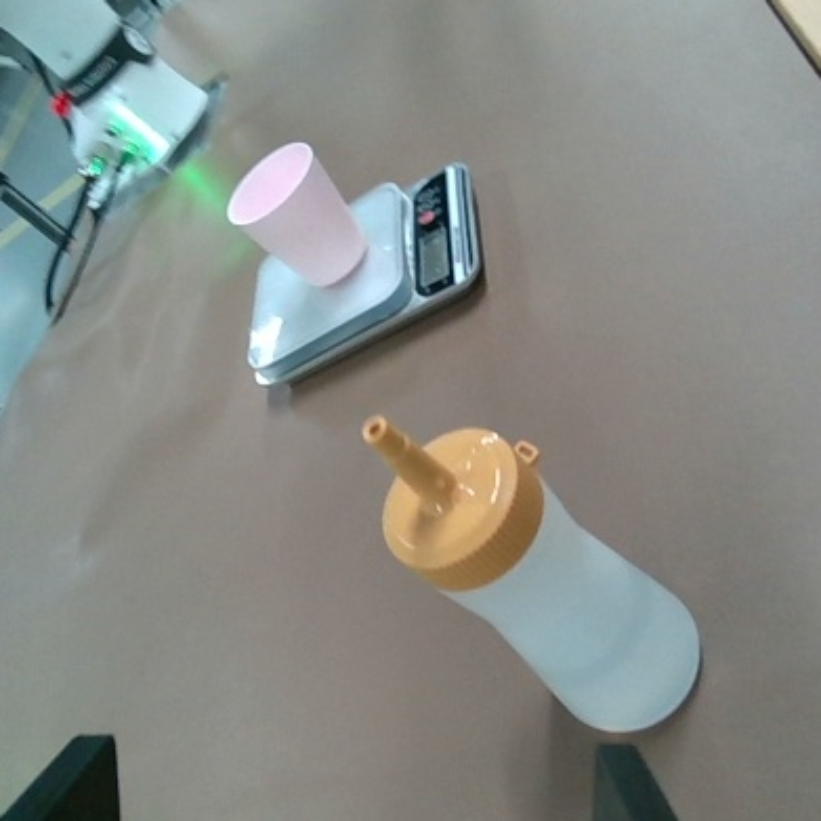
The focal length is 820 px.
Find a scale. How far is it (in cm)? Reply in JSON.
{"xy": [418, 265], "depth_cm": 60.1}
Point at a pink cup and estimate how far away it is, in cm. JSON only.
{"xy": [288, 202], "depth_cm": 55.2}
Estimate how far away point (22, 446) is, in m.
0.892
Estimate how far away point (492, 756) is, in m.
0.388
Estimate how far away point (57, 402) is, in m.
0.897
